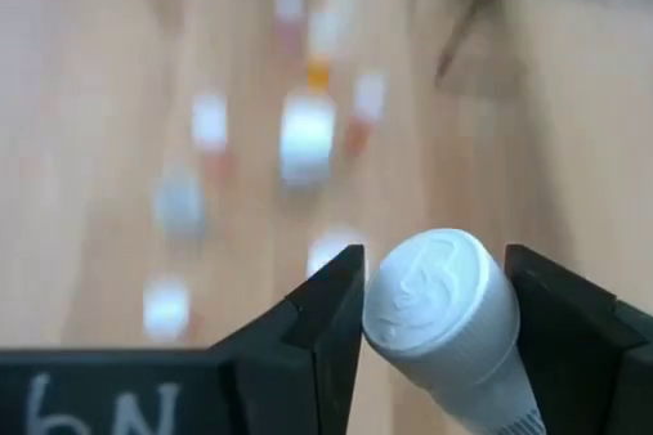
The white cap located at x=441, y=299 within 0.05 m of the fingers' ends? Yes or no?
Yes.
